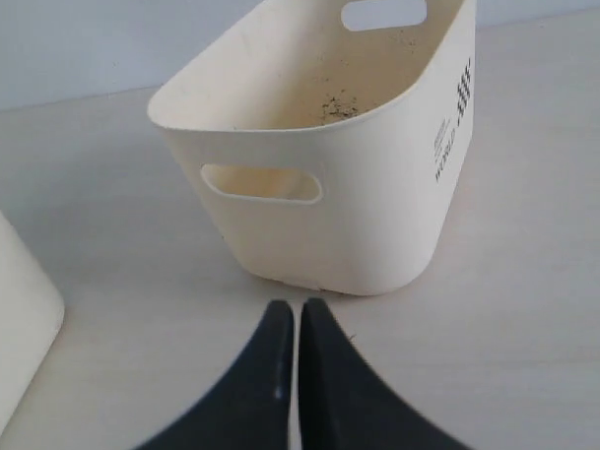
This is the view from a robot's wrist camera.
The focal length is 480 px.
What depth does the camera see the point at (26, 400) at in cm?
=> 35
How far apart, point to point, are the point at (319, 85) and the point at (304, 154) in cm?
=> 27
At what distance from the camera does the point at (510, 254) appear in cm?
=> 33
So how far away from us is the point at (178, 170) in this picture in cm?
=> 53
